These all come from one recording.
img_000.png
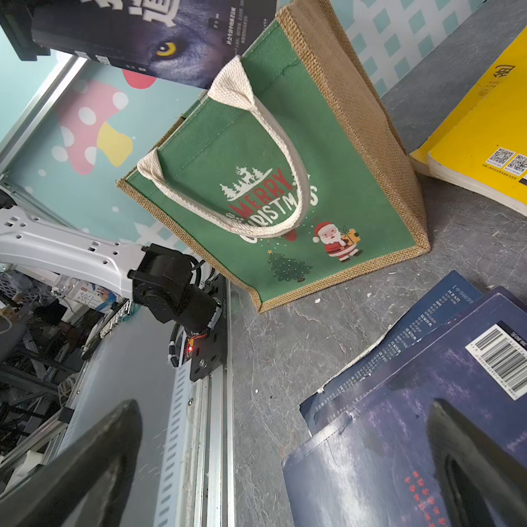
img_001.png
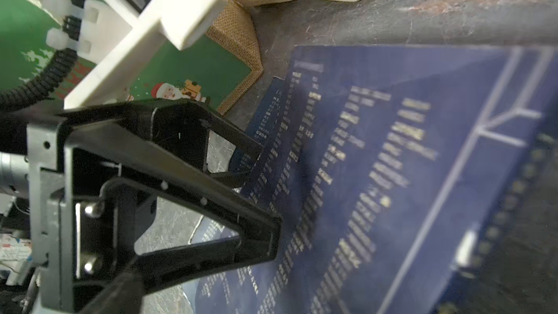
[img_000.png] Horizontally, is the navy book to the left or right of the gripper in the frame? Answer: right
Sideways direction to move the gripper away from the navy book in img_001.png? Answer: left
